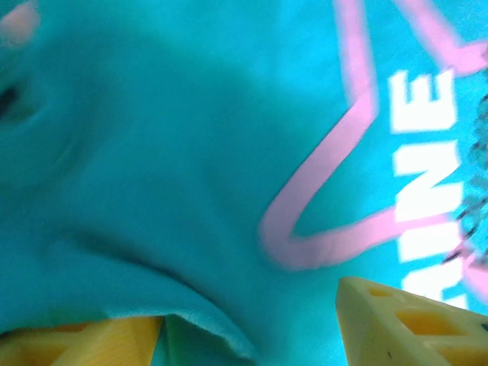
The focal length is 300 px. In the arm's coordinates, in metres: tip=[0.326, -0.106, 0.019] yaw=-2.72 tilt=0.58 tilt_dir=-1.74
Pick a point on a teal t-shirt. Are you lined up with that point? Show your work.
Teal t-shirt: at (212, 159)
Going straight down, the gripper lands at: (241, 284)
Gap right in the picture ≈ -0.010 m
Gap up in the picture ≈ 0.042 m
Picture right, in the arm's axes = (cos(yaw), sin(yaw)) = (cos(-2.72), sin(-2.72)) = (-0.912, -0.409)
Picture up, in the arm's axes = (-sin(yaw), cos(yaw)) = (0.409, -0.912)
Move = gap right * picture right + gap up * picture up = -0.010 * (-0.912, -0.409) + 0.042 * (0.409, -0.912) = (0.026, -0.034) m
New position = tip + move = (0.326, -0.106) + (0.026, -0.034) = (0.352, -0.140) m
Length of the move = sqrt(0.026^2 + (-0.034)^2) = 0.043 m
Lined up (within 0.02 m)? 0.043 >= 0.02, so no
